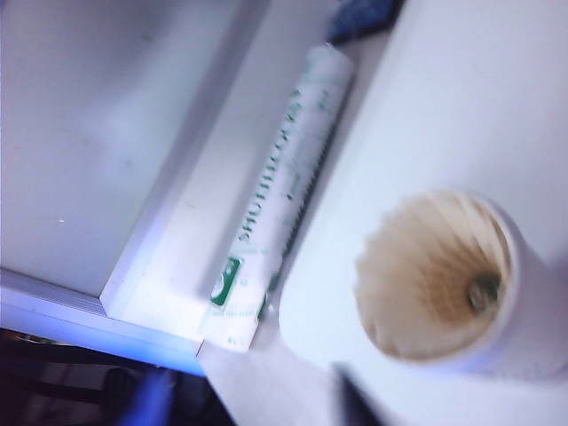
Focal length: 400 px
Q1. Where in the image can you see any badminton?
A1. (436, 266)

